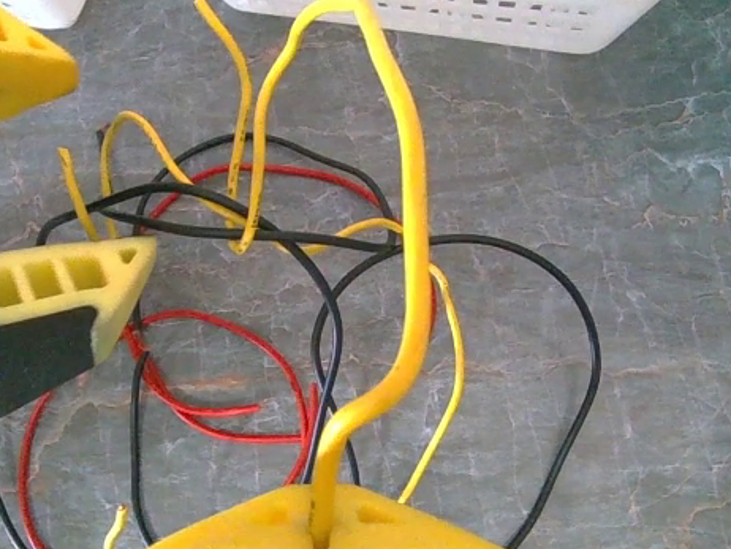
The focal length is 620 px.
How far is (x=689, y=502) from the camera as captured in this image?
0.790 feet

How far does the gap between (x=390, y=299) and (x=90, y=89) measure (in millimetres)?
194

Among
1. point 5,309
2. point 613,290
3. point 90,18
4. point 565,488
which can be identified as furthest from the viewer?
point 90,18

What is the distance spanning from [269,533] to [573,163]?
249 mm

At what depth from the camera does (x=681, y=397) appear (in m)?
0.252

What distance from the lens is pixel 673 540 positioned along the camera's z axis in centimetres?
23.7

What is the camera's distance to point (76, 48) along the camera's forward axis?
325mm

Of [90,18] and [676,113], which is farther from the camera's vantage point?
[90,18]

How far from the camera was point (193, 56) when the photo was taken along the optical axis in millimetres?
318

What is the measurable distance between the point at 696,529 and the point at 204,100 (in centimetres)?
28.5

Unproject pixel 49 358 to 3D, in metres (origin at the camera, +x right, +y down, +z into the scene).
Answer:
(-0.083, 0.022, 0.157)

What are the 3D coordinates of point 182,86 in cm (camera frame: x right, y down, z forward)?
(-9.4, -9.7, 31.3)

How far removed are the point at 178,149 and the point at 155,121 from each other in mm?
21

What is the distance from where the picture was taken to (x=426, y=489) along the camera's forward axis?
249mm

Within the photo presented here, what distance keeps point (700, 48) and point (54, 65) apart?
10.95 inches

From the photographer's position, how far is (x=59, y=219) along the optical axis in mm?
293

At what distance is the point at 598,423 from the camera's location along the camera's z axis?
0.251 meters

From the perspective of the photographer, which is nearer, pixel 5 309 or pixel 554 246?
pixel 5 309

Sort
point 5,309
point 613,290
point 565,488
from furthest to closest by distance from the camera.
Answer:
point 613,290 > point 565,488 > point 5,309

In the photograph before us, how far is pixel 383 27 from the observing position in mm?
305

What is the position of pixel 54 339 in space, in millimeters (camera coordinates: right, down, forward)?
(-78, 16, 149)

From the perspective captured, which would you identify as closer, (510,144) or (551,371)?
(551,371)
